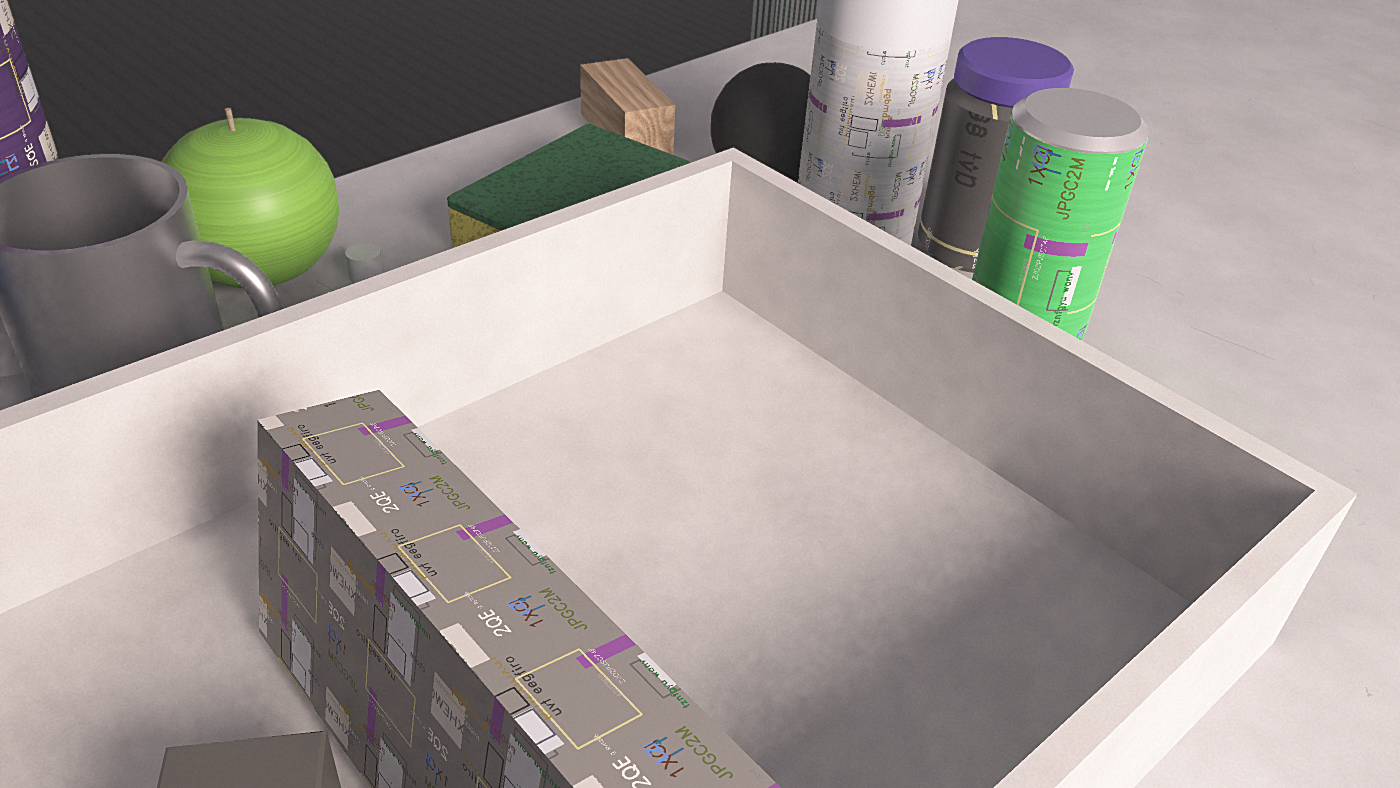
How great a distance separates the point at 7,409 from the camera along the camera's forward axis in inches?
14.47

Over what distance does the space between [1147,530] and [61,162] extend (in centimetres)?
45.1

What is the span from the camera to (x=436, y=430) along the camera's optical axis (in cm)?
47.9

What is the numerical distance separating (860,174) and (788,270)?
7.6cm

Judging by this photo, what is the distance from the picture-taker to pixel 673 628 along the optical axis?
1.323 ft

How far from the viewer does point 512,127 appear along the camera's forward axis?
711mm

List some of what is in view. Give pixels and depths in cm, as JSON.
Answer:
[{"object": "block", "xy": [627, 103], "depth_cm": 67.0}, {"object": "ball", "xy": [764, 115], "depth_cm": 61.5}]

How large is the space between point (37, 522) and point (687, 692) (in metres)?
0.23

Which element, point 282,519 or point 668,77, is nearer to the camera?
point 282,519

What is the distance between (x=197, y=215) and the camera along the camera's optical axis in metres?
0.51

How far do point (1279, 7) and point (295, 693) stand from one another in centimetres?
95.4

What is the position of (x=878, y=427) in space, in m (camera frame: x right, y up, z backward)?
(0.078, -0.015, -0.496)

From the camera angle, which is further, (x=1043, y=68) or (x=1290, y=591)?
(x=1043, y=68)

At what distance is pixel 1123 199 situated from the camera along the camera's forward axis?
0.45 m

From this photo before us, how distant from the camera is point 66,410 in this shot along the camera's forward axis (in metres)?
0.37

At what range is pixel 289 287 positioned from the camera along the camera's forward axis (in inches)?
22.11

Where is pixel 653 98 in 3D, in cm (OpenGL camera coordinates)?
(-2.8, 17.5, -67.7)

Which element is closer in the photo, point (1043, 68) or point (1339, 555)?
point (1339, 555)
